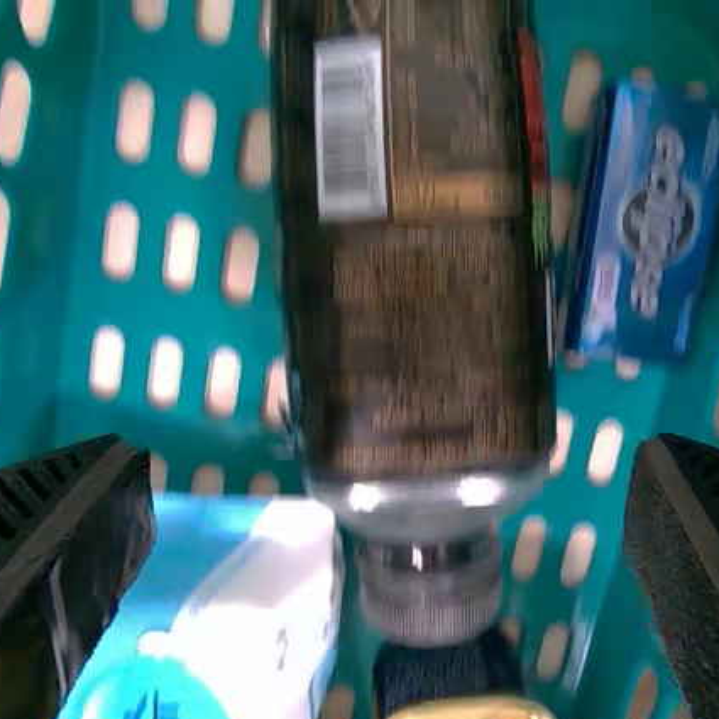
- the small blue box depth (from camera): 18.6 cm
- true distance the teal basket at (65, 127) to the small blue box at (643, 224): 16.2 cm
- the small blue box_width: 3.9 cm
